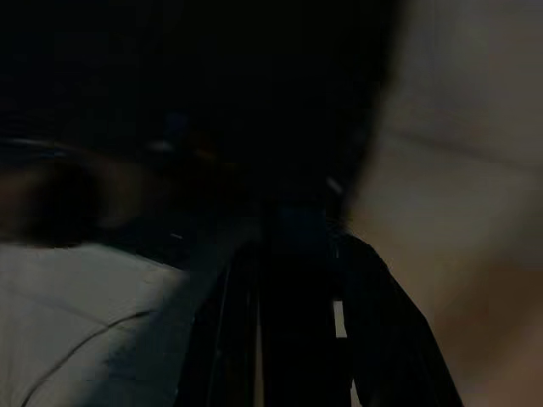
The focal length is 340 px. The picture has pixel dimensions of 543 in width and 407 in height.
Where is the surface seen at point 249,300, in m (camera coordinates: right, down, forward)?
(-0.006, 0.027, 0.092)

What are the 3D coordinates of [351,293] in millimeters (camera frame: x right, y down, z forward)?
(19, 22, 81)

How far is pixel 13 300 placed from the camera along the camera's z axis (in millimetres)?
815

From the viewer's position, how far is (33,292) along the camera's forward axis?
801 millimetres

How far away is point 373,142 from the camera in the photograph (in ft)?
1.880

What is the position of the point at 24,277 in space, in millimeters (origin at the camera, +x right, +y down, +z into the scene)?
(-586, 183, 800)

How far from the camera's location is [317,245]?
0.325 ft

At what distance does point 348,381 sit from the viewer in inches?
3.02

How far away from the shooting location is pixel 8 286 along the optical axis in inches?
31.96

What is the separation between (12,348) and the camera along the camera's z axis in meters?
0.825

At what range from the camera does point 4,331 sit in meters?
0.826

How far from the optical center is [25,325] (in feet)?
2.677
